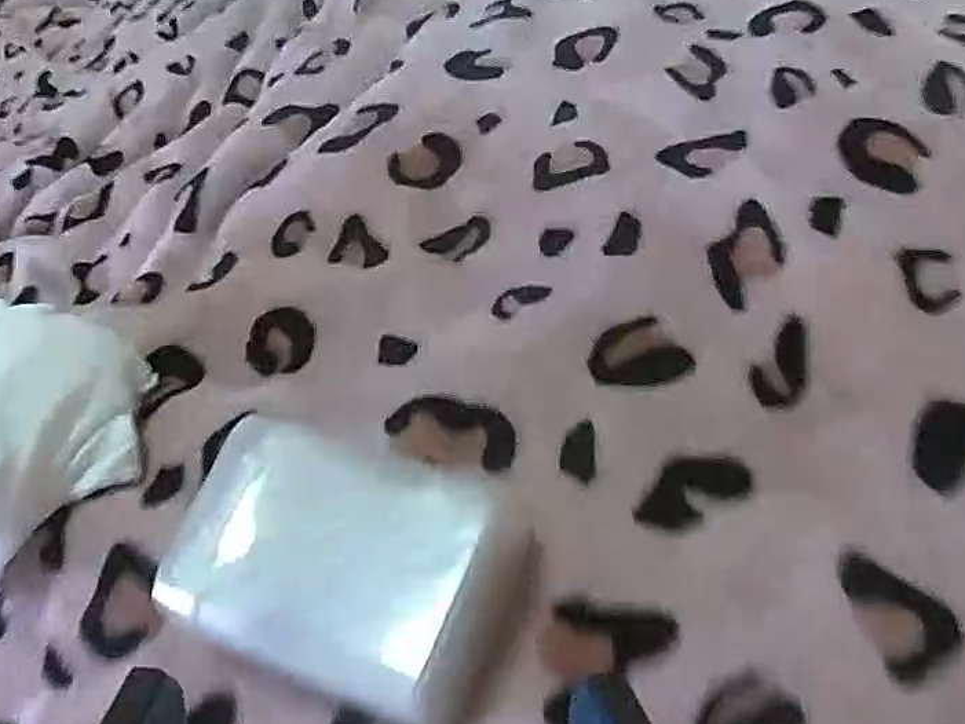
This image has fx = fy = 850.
(1) What depth would a depth sensor at the camera report for the crumpled white sock?
A) 131 mm
B) 274 mm
Solution: B
(2) Can I get the width of the flat rectangular packet?
A) 31 mm
B) 64 mm
Solution: B
(3) Quick one: depth of the flat rectangular packet?
A) 201 mm
B) 127 mm
Solution: A
(4) How long is the flat rectangular packet?
A) 151 mm
B) 91 mm
C) 250 mm
Solution: B
